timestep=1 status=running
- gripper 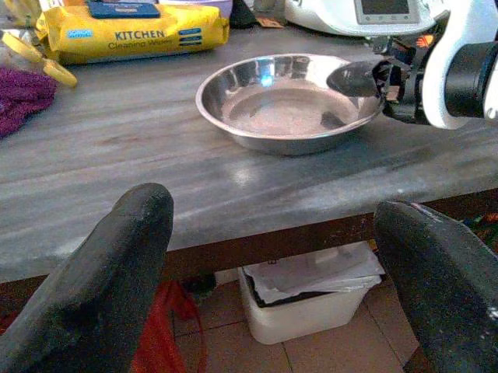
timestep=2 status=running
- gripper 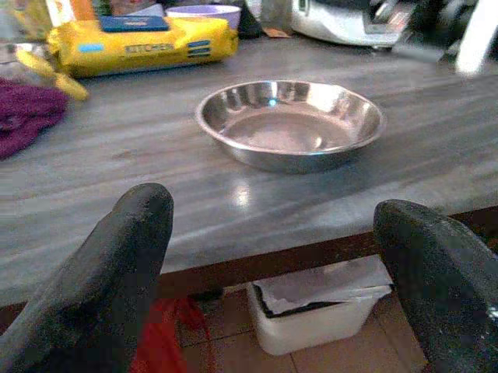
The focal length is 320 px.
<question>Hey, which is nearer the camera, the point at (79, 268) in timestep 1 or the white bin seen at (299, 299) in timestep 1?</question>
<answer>The point at (79, 268) in timestep 1</answer>
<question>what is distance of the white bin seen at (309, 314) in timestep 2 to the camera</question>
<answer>28.5in</answer>
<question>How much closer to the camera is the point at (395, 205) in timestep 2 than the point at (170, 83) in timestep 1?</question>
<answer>11.7in</answer>
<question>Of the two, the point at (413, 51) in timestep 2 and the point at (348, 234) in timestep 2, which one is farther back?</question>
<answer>The point at (413, 51) in timestep 2</answer>
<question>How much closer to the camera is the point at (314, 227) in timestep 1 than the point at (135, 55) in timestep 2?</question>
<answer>7.9in</answer>
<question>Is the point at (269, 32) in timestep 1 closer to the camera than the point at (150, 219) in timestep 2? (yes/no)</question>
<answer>No</answer>
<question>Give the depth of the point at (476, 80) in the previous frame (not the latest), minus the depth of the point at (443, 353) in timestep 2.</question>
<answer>4.9in</answer>
